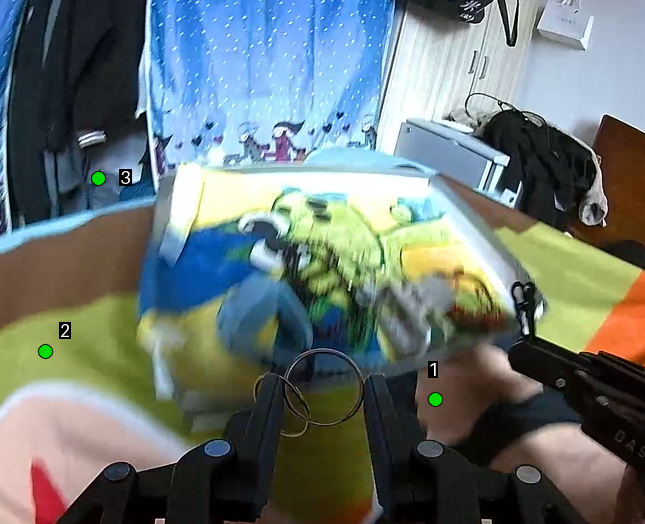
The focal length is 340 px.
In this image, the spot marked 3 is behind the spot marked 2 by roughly 86.7 cm.
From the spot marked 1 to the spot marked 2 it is 29.1 cm.
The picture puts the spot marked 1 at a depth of 23.4 cm.
